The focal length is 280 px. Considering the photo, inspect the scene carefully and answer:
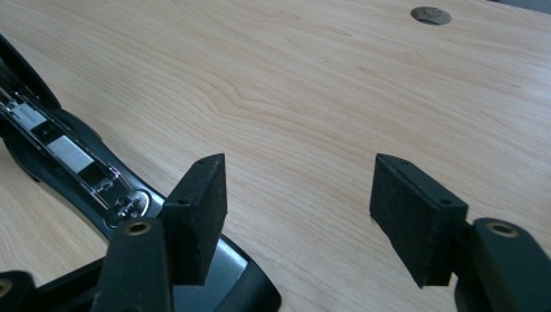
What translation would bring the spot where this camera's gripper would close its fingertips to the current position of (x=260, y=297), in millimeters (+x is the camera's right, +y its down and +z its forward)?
(-17, 69, 38)

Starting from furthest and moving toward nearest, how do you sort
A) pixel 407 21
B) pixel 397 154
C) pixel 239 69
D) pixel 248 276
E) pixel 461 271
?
pixel 407 21 → pixel 239 69 → pixel 397 154 → pixel 248 276 → pixel 461 271

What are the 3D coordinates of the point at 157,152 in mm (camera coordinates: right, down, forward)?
(-94, -2, 227)

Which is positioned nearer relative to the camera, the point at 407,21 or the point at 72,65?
the point at 72,65

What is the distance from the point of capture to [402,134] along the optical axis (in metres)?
0.235

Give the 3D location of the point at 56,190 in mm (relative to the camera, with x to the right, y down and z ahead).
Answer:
(-147, 23, 189)

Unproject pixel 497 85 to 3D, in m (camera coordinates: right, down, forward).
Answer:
(0.217, -0.069, 0.274)

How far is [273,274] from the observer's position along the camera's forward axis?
0.169 metres

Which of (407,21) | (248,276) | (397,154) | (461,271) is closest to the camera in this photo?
(461,271)

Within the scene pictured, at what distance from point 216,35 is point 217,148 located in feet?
0.570

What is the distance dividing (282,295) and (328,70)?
0.216 meters

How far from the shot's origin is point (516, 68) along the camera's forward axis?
290mm

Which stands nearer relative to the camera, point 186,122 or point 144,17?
point 186,122

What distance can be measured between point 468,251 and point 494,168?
0.630 feet

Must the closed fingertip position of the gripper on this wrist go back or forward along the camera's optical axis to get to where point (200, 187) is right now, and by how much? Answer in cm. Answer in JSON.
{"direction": "back", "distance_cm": 3.4}

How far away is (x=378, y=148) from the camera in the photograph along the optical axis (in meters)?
0.226

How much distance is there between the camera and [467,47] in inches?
12.37

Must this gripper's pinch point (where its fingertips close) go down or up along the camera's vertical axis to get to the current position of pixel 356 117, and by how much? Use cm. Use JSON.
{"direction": "up", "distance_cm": 4.0}

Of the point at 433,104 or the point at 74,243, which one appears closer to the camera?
the point at 74,243

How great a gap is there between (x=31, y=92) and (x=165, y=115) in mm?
94

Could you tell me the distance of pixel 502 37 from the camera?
328 mm

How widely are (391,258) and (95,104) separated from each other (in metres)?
0.280

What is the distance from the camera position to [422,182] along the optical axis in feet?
0.260

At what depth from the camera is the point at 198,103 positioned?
26.2cm

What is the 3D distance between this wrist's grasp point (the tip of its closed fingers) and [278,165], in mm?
105

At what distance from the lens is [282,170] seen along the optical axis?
0.703ft

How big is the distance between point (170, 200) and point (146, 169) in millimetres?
162
